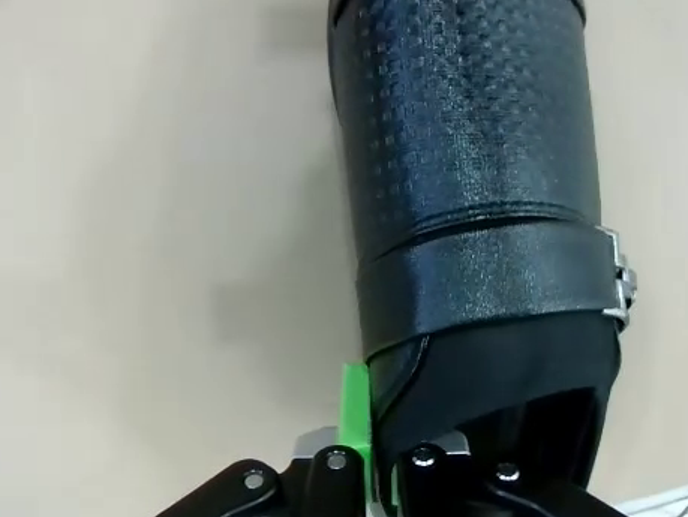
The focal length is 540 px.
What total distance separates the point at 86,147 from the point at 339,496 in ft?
0.543

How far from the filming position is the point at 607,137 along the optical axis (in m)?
0.209

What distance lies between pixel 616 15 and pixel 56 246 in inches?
9.97

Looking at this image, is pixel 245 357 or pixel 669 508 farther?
pixel 669 508

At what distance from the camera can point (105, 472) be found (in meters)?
0.243

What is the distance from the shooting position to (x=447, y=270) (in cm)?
10.9

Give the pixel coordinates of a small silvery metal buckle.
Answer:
(622, 276)

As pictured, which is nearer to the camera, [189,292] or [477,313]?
[477,313]

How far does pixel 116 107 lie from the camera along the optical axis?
7.48 inches

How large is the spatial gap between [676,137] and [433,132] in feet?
0.546

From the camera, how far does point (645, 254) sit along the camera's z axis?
0.229 meters

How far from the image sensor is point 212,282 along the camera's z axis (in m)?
0.216

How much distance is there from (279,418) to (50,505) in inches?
5.85

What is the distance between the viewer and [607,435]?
262 millimetres

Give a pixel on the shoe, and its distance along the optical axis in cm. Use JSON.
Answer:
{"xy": [471, 174], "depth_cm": 11.1}

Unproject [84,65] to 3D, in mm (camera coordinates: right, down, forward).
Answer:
(-100, -73, 183)

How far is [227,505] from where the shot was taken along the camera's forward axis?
0.094 metres

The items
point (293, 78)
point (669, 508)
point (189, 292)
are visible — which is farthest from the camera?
point (669, 508)

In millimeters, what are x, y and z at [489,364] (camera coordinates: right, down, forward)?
(29, 21, 105)
